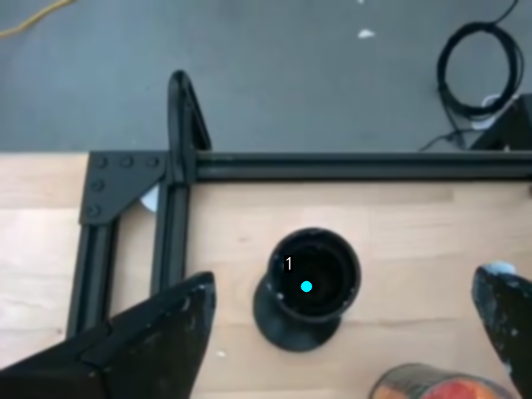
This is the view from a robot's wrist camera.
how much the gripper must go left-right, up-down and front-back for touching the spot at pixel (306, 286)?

1.0 cm to the left, 2.6 cm down and 4.2 cm forward

